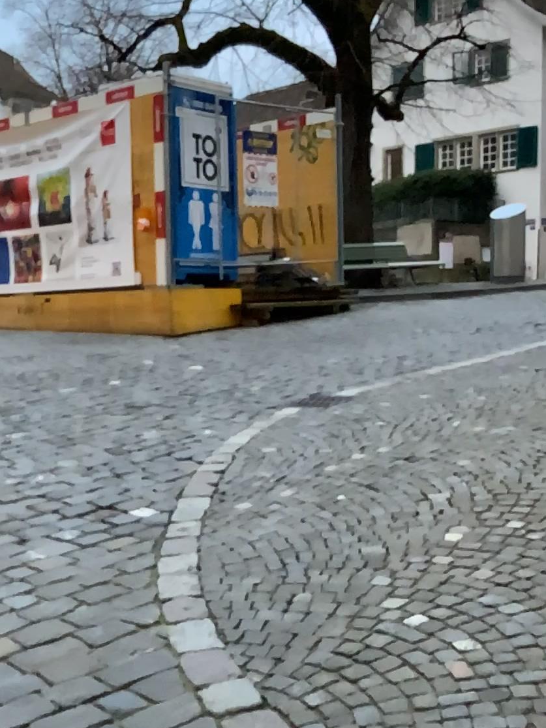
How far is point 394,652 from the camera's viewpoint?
2.97 metres

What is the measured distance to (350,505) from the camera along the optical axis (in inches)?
176

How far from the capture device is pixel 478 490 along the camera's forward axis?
4486mm

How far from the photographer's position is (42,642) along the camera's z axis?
314 centimetres

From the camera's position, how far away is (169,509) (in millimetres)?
4560

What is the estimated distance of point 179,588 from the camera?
3.62 meters

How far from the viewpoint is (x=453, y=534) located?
3.94m

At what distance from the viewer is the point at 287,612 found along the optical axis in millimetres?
3349
